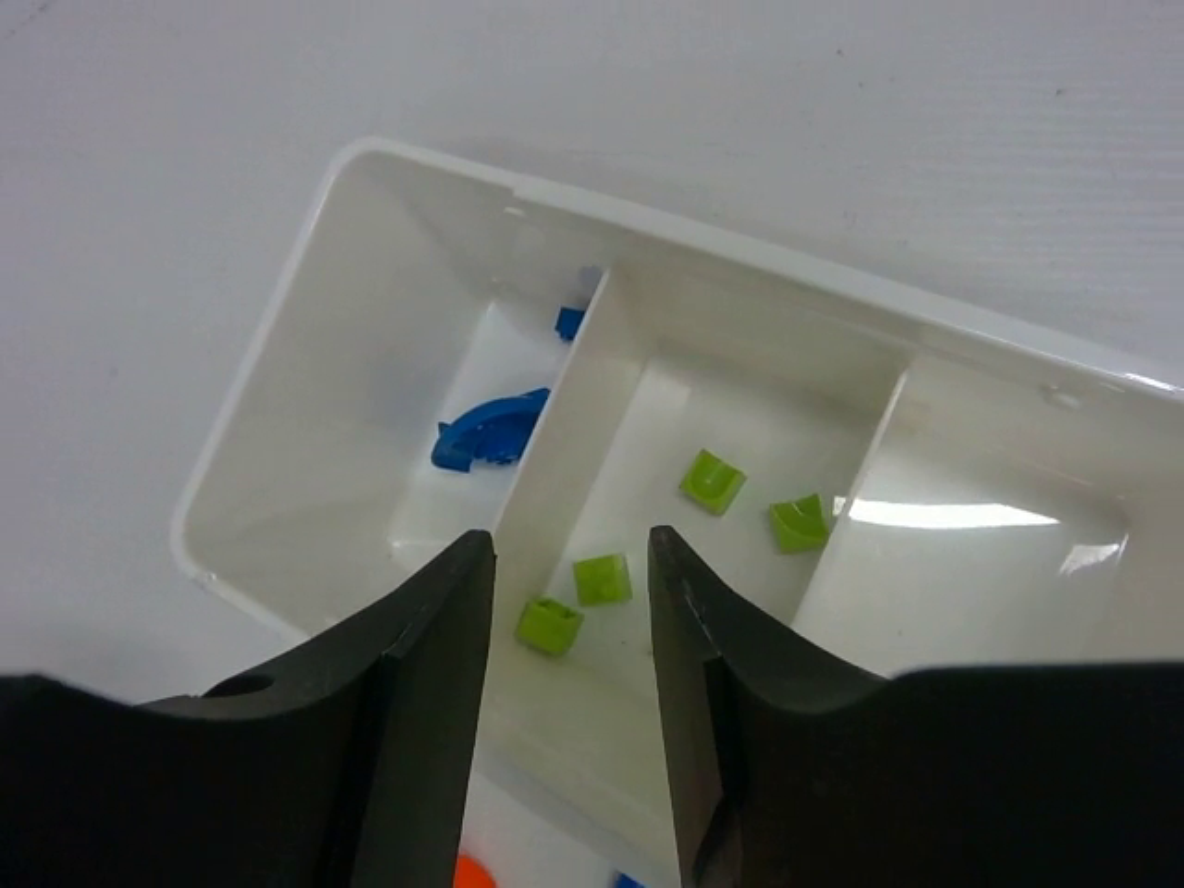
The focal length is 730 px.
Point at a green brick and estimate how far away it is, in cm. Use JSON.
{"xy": [602, 578], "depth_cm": 25.2}
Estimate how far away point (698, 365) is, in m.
0.262
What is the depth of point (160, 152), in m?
0.380
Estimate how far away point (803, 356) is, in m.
0.214
